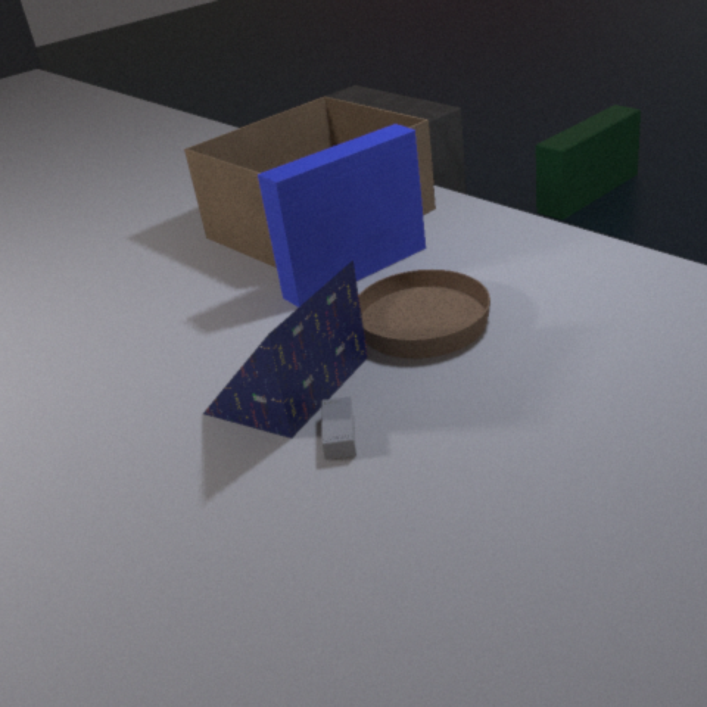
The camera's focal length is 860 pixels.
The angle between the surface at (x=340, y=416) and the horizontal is 0 degrees.
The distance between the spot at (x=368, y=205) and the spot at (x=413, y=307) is 12.9 cm.
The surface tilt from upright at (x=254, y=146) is 0 degrees.
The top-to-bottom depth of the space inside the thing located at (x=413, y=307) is 1.9 cm.
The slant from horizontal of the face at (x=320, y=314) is 90 degrees.
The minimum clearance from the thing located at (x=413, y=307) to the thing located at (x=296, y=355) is 1.0 cm.
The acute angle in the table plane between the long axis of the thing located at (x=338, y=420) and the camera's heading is 3 degrees.
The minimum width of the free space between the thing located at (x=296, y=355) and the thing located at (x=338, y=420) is 0.9 cm.
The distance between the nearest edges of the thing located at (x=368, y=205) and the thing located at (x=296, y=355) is 6.1 cm.
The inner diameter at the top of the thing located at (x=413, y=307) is 13.7 cm.
